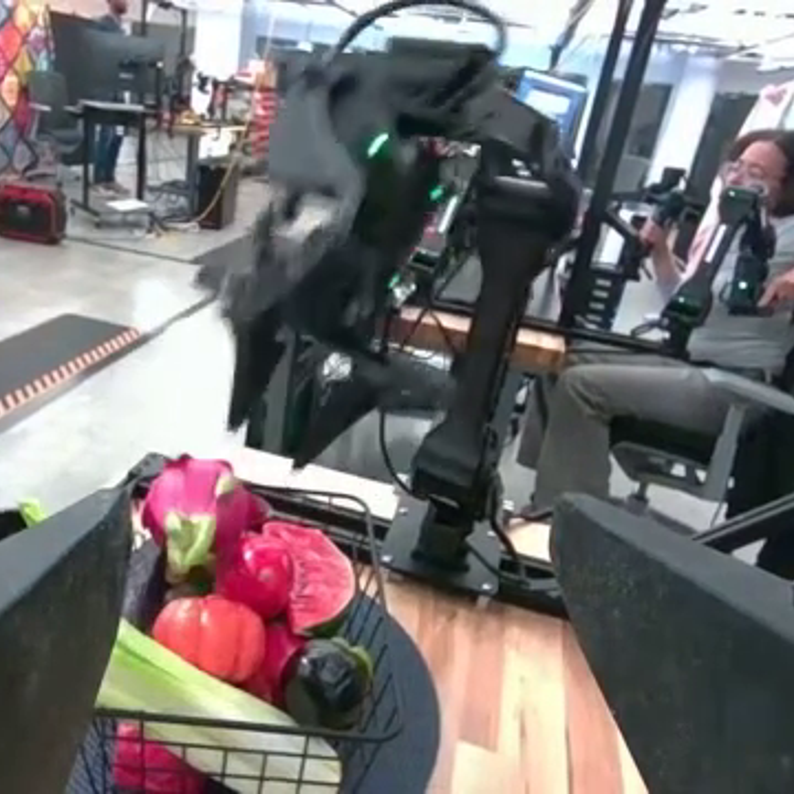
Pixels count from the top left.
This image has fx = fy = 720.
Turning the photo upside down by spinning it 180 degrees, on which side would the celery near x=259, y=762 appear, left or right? Right
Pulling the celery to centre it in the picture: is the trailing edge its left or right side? Left
